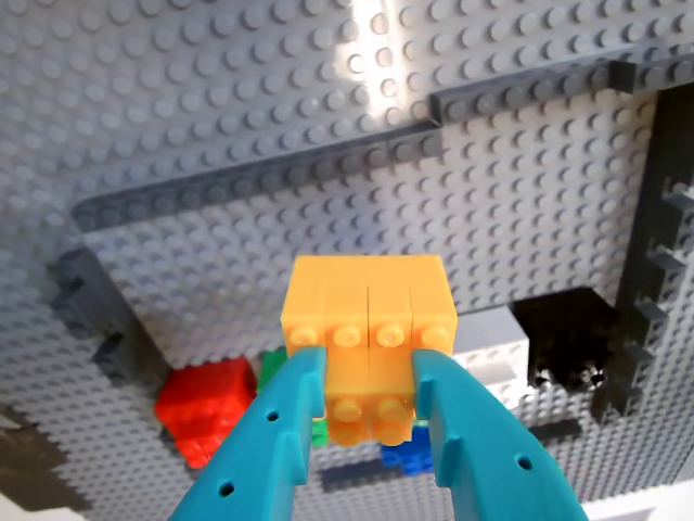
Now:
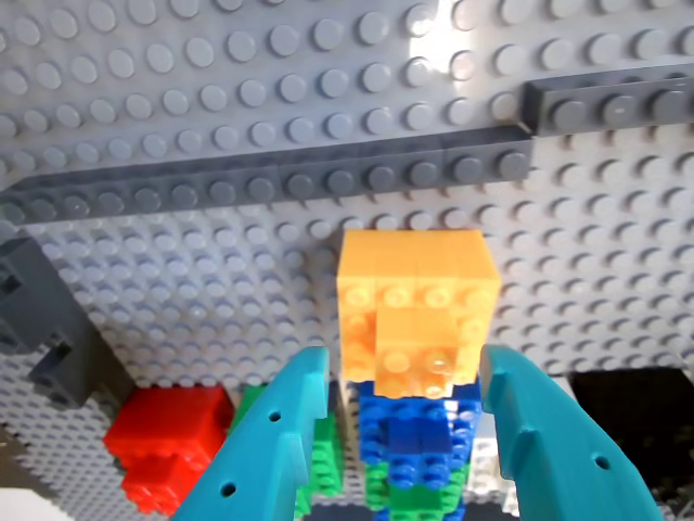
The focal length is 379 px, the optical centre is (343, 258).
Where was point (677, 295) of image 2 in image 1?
[569, 228]
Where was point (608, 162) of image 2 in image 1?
[494, 138]
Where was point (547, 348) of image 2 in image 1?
[489, 284]
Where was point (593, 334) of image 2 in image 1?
[519, 267]
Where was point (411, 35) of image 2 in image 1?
[353, 72]
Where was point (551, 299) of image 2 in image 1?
[482, 242]
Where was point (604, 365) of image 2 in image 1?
[533, 292]
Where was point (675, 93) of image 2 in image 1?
[516, 90]
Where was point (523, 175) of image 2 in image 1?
[441, 152]
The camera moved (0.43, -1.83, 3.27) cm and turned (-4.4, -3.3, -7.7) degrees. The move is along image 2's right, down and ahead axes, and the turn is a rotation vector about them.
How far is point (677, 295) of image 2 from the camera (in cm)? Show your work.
Same point in image 1: (569, 228)
Lens distortion: small
With the camera's turn undone = (569, 228) rotated by (4.4, 3.3, 7.7) degrees = (605, 230)
Parallax in x = 605 - 677 = -72 px
Pixels from centre = 605 - 343 = 262 px
Depth = (focal length * move right - pixels from centre * move ahead) / parallax = (379 * 0.43 - 262 * 3.27) / (-72) = (162.97 - 856.74) / (-72) = -693.77 / (-72) = 9.6 cm
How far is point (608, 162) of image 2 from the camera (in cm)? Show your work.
Same point in image 1: (494, 138)
Lens distortion: small
With the camera's turn undone = (494, 138) rotated by (4.4, 3.3, 7.7) degrees = (542, 126)
Parallax in x = 542 - 608 = -66 px
Pixels from centre = 542 - 343 = 199 px
Depth = (focal length * move right - pixels from centre * move ahead) / parallax = (379 * 0.43 - 199 * 3.27) / (-66) = (162.97 - 650.73) / (-66) = -487.76 / (-66) = 7.4 cm
